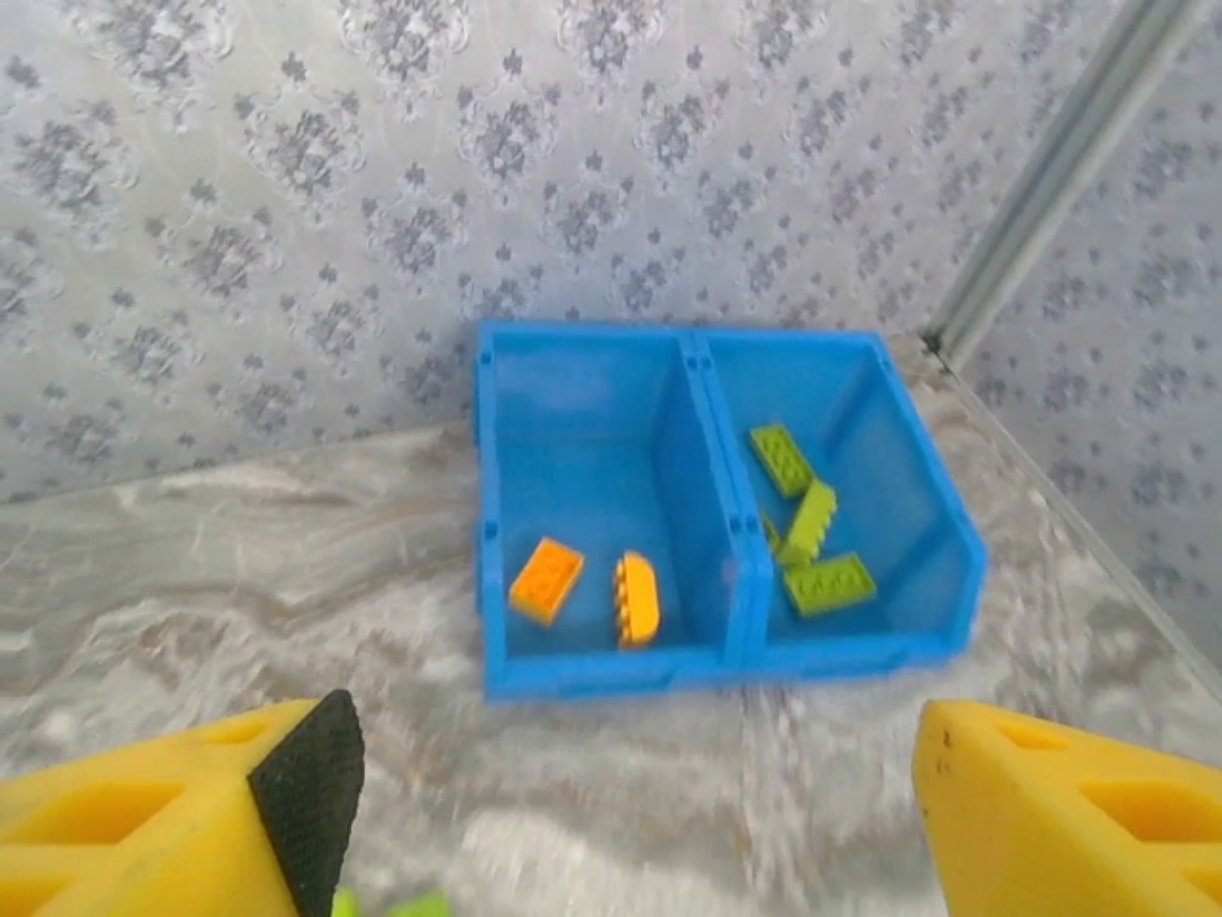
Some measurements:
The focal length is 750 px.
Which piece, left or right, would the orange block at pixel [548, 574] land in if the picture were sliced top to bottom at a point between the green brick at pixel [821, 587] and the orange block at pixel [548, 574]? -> Left.
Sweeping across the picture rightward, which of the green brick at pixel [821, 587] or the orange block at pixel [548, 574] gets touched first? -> The orange block.
